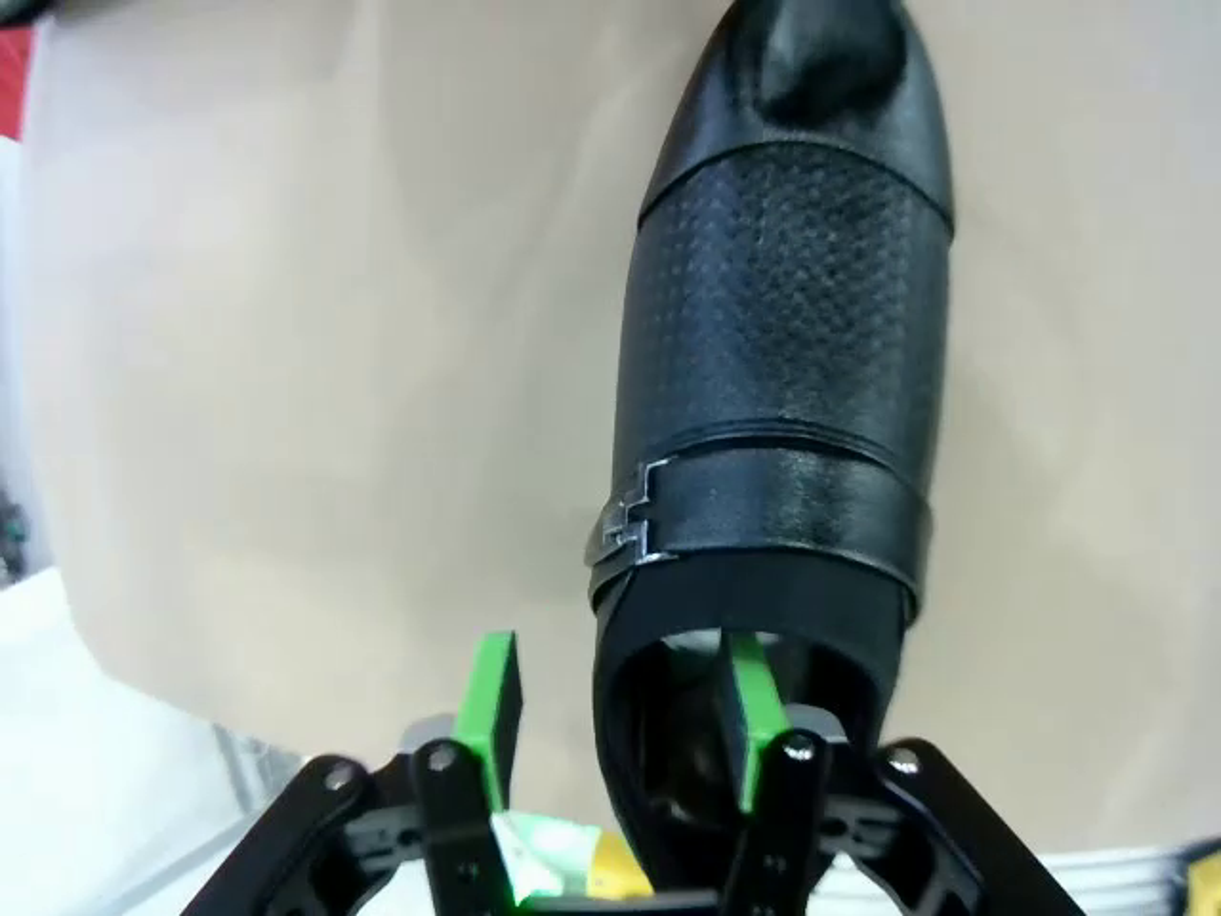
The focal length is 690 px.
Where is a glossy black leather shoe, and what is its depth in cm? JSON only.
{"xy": [783, 357], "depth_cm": 14.4}
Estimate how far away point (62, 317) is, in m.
0.267
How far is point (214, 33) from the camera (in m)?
0.213
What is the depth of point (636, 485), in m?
0.155
